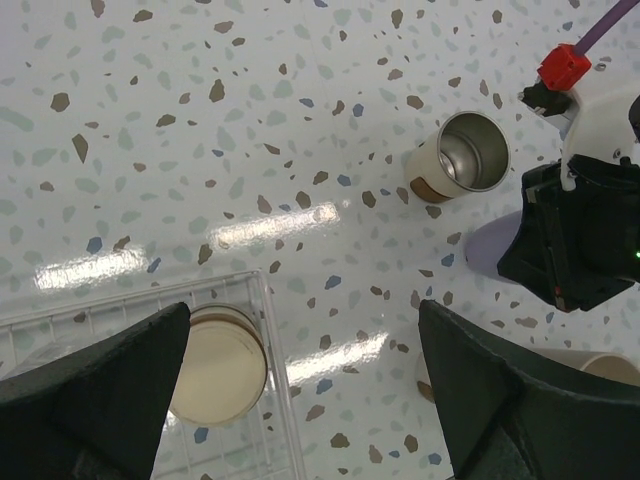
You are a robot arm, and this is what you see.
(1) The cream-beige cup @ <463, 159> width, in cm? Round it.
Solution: approx. 10 centimetres
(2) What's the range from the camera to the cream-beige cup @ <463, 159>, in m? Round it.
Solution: approx. 0.42 metres
